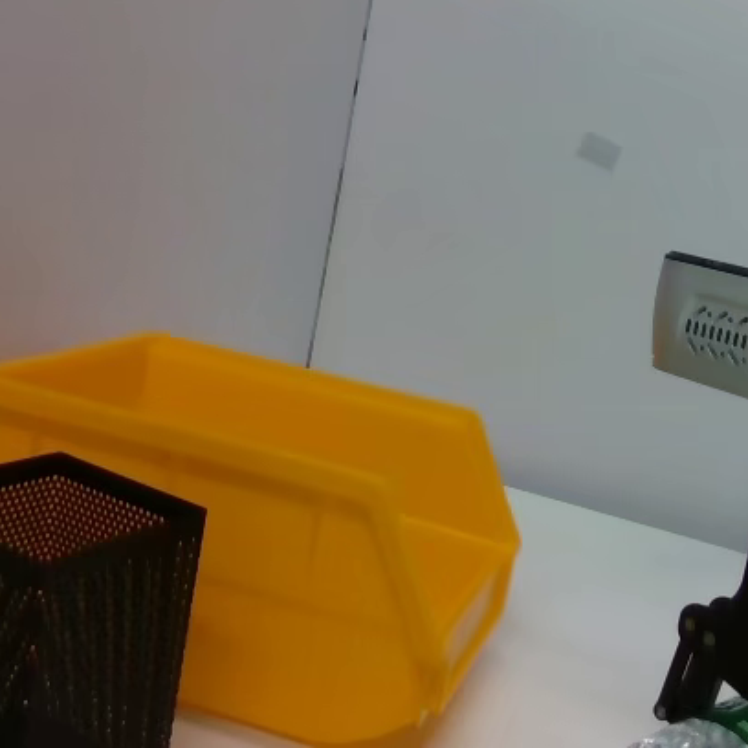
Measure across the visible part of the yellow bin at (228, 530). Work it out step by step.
Physical span ≈ 17.4 cm
Edge pixels: (181, 709), (267, 360)
Apparent span = √((267 − 181)² + (709 − 360)²) = 359 px
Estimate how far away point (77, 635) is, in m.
0.342
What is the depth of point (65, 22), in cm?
53.6
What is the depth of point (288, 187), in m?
0.801
